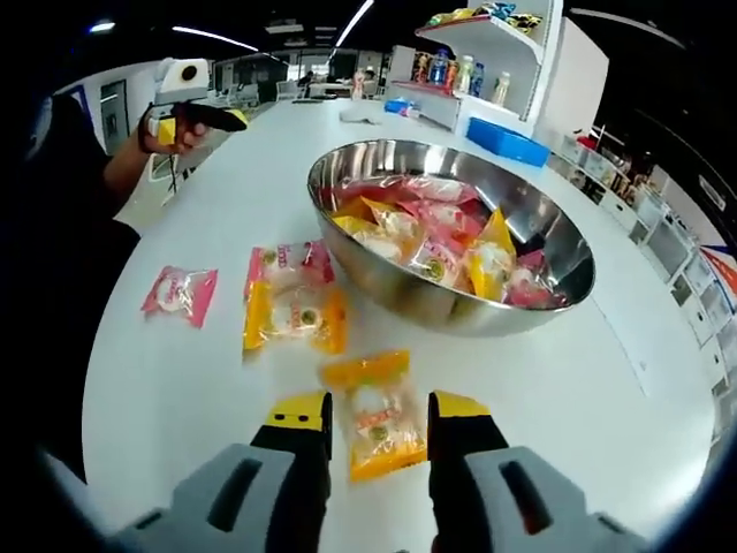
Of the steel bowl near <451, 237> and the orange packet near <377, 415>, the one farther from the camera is the steel bowl.
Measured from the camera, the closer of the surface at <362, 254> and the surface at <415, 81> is the surface at <362, 254>.
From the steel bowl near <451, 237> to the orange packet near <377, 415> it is 12 cm.
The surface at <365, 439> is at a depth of 10 cm.
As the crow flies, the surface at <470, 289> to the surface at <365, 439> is 10 cm.
